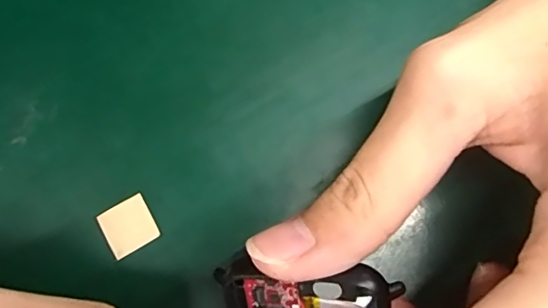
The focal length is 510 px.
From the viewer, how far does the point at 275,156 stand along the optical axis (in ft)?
0.547

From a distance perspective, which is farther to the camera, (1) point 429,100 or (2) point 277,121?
(2) point 277,121

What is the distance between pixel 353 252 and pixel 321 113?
59 millimetres

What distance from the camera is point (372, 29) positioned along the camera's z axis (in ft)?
0.568

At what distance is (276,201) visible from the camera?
0.165m

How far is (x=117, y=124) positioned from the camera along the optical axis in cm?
17.1

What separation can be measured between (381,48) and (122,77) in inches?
3.48

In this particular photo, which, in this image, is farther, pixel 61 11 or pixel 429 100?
pixel 61 11

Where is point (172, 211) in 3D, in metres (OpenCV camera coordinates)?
(-0.032, 0.018, 0.165)

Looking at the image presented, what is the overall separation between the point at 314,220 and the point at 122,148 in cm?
7.5

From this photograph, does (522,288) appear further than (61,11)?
No

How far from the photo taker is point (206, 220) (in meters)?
0.165

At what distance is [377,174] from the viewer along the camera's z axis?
0.402 ft

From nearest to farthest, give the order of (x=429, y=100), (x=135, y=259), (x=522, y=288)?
(x=522, y=288)
(x=429, y=100)
(x=135, y=259)

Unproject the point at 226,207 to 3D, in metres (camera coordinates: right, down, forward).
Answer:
(-0.015, 0.017, 0.165)

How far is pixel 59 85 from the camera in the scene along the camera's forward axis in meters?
0.176

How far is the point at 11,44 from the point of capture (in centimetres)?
17.9

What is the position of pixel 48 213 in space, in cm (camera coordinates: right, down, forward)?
(-7.1, 1.9, 16.6)

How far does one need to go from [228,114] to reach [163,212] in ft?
0.123

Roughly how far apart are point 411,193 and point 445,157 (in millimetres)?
12

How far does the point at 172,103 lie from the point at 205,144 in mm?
18

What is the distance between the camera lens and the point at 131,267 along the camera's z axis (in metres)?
0.162

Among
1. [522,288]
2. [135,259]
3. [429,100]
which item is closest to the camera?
[522,288]
